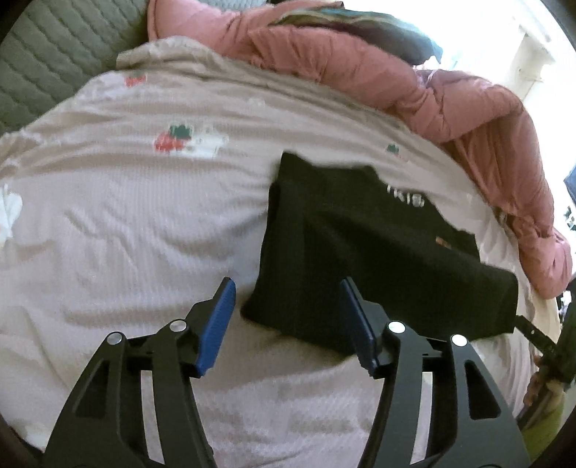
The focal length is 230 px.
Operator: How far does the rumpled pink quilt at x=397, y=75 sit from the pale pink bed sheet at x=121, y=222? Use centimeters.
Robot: roughly 63 centimetres
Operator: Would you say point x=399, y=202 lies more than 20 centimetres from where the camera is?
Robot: yes
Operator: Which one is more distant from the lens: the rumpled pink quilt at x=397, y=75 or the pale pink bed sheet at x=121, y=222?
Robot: the rumpled pink quilt
